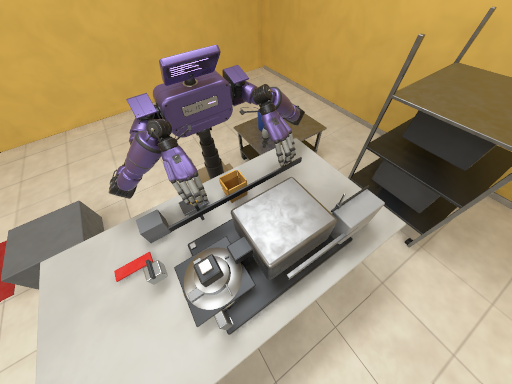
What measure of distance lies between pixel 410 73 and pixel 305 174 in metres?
2.159

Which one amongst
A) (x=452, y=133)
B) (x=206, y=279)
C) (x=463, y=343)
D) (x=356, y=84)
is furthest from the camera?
(x=356, y=84)

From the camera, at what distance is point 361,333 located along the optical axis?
1563 mm

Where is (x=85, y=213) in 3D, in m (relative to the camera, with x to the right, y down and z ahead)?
(-1.772, 0.223, 2.042)

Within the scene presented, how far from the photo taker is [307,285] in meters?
1.016

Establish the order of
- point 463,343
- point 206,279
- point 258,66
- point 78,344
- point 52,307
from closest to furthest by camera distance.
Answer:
point 206,279 → point 78,344 → point 52,307 → point 463,343 → point 258,66

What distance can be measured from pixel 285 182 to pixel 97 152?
336.2cm

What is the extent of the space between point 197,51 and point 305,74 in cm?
329.6

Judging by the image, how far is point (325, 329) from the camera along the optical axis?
1.590 m

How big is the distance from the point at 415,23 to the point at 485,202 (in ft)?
6.979

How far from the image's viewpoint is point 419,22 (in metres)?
2.093

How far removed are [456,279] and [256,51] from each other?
5.069 meters

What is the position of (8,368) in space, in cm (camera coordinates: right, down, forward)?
(-193.8, 138.2, 153.8)

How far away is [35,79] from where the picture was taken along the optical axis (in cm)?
289.1

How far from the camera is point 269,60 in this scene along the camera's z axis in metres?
4.395

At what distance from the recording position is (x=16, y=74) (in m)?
2.764

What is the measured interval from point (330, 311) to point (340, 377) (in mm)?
409

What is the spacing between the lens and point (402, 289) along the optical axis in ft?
5.694

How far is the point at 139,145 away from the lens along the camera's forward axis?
0.894m

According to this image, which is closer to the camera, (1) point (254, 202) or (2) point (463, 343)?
(1) point (254, 202)

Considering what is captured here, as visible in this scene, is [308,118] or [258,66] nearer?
[308,118]

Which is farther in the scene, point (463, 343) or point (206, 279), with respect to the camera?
point (463, 343)

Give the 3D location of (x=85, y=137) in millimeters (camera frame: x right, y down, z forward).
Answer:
(-2901, -927, 3342)
